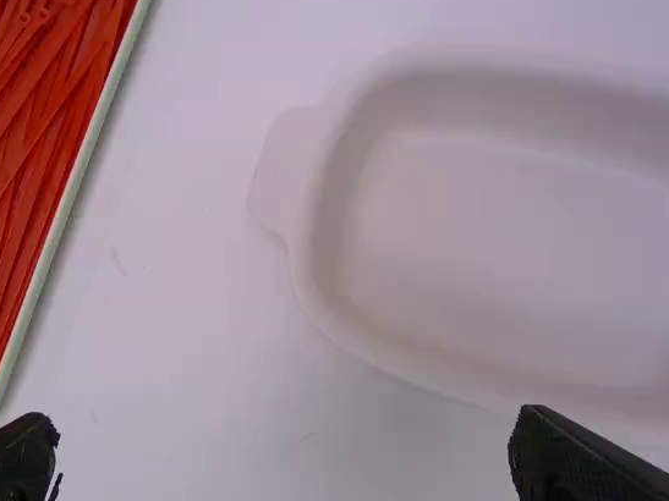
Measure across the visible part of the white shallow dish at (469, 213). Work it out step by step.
True size ≈ 14.6 cm
Edges: (460, 58), (460, 398)
Size in pixels = 398 - 58 = 340 px
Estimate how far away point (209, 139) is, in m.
0.264
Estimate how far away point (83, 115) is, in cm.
27.0
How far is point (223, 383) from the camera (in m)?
0.238
